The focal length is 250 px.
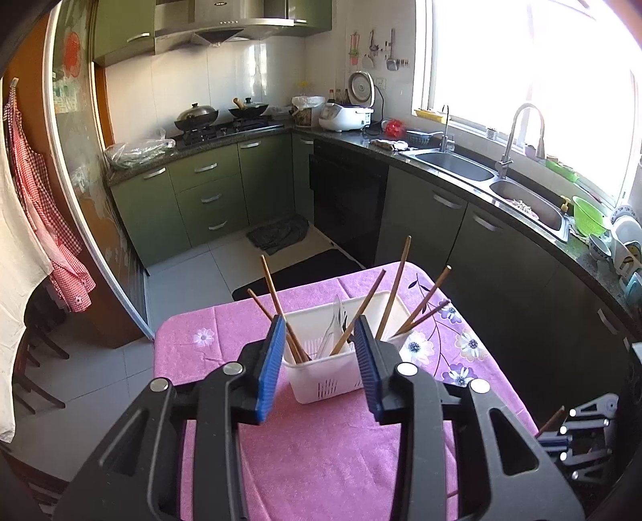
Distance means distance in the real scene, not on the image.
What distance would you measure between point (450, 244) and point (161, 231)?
168.0 cm

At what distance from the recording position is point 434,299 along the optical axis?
0.469 meters

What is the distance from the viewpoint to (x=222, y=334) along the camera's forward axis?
0.412m

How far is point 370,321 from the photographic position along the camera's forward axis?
29.2 cm

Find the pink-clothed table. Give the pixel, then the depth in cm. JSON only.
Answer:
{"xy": [321, 461], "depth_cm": 25.4}

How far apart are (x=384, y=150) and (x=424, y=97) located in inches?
27.95

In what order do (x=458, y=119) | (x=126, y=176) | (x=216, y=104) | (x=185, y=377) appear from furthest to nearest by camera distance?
1. (x=216, y=104)
2. (x=458, y=119)
3. (x=126, y=176)
4. (x=185, y=377)

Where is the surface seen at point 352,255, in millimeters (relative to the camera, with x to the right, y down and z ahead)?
(214, -46, 1550)

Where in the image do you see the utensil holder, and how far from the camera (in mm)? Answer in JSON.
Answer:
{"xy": [321, 377], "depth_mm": 249}

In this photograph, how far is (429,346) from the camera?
389 millimetres

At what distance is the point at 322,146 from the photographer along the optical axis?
4.370ft

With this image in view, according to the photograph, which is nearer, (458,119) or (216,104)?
(458,119)

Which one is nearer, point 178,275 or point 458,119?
point 458,119

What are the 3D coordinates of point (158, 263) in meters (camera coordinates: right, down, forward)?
(-1.180, 0.008, 1.551)

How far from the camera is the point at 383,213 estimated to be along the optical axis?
1.159m

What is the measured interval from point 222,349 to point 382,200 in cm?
98.0

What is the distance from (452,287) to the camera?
954 mm

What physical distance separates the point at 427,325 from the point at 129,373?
4.721ft

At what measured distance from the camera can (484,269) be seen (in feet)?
2.564
